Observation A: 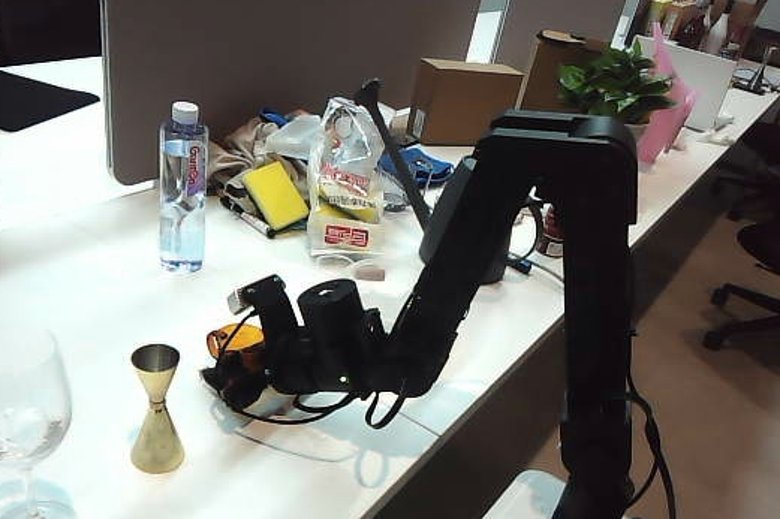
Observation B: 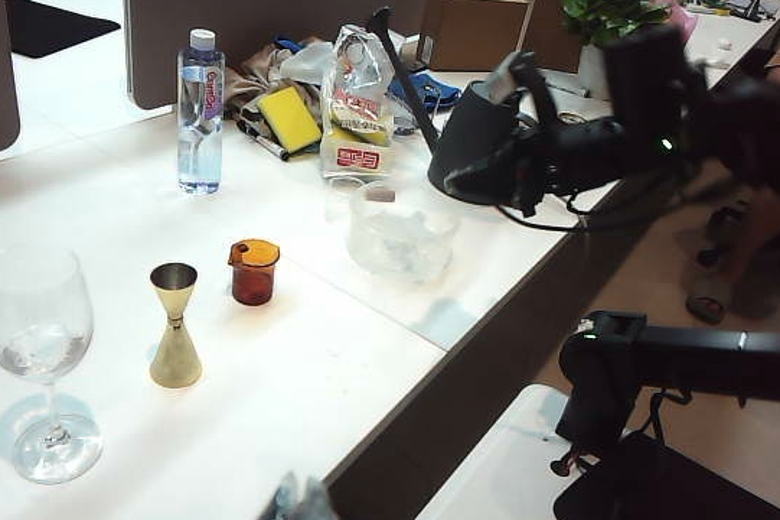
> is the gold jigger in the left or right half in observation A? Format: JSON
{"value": "left"}
